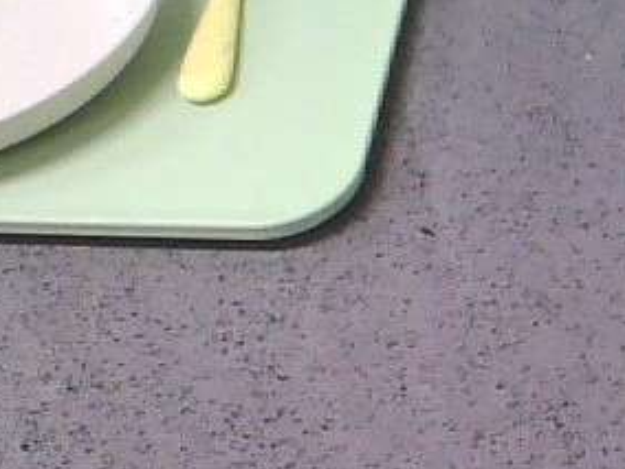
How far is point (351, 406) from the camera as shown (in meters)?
0.33

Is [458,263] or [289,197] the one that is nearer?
[458,263]

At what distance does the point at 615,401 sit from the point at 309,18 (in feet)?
0.79

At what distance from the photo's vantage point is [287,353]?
353 millimetres

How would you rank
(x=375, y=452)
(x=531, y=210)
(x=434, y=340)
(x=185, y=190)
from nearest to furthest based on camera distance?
(x=375, y=452)
(x=434, y=340)
(x=531, y=210)
(x=185, y=190)

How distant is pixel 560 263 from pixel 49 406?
17.4 cm

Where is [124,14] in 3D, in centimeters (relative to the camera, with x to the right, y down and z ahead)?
(-8.4, -9.8, 50.3)

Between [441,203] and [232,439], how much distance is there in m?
0.12

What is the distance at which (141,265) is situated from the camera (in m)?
0.40

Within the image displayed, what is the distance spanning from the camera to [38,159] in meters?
0.45

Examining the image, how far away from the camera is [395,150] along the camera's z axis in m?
0.42

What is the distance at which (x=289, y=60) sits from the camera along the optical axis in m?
0.47

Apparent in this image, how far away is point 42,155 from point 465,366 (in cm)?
20.5

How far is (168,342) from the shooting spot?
1.201 ft

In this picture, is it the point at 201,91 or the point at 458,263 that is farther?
the point at 201,91

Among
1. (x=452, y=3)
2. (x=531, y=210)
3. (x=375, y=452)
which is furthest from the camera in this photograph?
(x=452, y=3)

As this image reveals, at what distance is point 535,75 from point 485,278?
112 millimetres

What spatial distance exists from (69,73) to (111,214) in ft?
0.33

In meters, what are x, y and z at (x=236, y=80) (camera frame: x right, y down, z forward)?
(-0.031, -0.064, 0.462)

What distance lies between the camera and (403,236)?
382 millimetres

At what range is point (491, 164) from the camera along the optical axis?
401 mm

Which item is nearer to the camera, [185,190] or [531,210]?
[531,210]

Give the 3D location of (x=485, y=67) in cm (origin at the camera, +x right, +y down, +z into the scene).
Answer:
(7.0, -6.8, 44.4)
